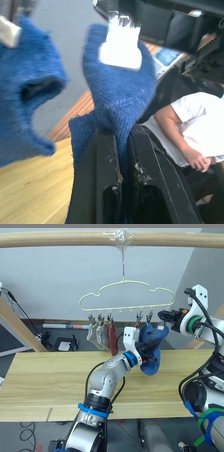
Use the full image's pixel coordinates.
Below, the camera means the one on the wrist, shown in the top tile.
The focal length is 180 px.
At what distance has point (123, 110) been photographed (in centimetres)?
7.9

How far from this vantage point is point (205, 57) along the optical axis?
108 millimetres

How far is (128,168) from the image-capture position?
0.071m

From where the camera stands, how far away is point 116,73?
0.093m

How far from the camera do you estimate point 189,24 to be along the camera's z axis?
0.396ft

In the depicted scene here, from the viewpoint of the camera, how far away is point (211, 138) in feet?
3.253

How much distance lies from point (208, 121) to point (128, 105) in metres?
1.018

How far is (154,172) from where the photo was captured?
0.202 ft

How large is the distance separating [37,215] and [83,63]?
231 millimetres

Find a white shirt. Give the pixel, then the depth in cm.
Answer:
[201, 135], 98.7 cm

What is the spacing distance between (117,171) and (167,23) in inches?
4.08

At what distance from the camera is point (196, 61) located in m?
0.117

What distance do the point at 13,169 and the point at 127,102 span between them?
247 mm

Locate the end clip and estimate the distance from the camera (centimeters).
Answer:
(119, 44), 10.8 centimeters

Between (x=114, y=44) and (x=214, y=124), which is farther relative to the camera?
(x=214, y=124)

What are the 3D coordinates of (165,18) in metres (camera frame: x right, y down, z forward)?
(0.034, -0.060, 0.118)

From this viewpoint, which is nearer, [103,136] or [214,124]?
[103,136]

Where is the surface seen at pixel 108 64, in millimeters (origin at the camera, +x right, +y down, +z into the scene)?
(-2, -25, 95)

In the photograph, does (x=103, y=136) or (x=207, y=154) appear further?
(x=207, y=154)
